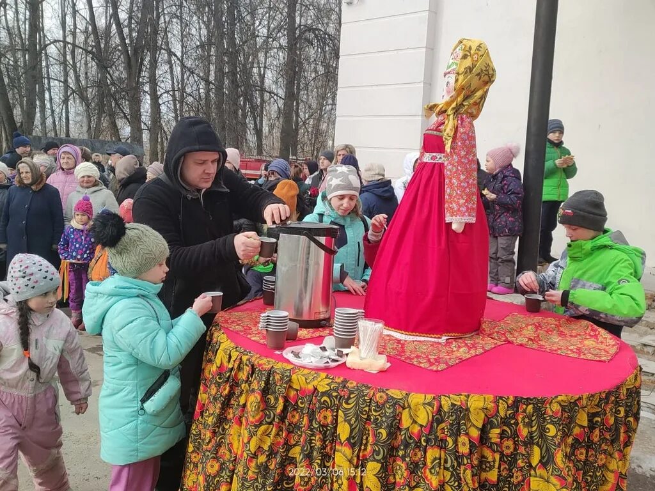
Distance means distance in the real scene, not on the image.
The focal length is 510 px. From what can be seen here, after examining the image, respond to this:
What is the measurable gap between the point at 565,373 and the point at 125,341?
1580mm

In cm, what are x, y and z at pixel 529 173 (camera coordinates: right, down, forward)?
(117, -42, 294)

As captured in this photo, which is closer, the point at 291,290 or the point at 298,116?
the point at 291,290

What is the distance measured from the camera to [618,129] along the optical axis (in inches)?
199

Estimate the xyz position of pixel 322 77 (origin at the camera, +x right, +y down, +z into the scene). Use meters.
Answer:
(-0.14, -4.22, 12.72)

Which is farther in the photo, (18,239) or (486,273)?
(18,239)

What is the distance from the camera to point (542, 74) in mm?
2850

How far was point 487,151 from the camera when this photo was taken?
230 inches

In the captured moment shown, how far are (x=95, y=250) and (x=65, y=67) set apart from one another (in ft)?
43.2

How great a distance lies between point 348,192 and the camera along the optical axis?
2.80 meters

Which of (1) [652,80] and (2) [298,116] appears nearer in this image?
(1) [652,80]

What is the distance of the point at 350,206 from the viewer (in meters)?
2.85

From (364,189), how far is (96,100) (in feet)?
42.9

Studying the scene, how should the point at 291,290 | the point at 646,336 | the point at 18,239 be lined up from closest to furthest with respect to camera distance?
the point at 291,290, the point at 646,336, the point at 18,239

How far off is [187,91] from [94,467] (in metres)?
12.5

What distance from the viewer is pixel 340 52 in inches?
279

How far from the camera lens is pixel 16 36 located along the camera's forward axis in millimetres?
16188

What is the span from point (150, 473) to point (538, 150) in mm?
2593

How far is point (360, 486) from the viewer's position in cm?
150

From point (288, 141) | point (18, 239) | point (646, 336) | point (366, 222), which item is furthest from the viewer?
point (288, 141)

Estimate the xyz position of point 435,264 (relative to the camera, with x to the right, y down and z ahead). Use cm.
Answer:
(41, 7, 193)

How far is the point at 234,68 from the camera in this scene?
13.0 meters

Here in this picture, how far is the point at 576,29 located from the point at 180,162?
4.82 m
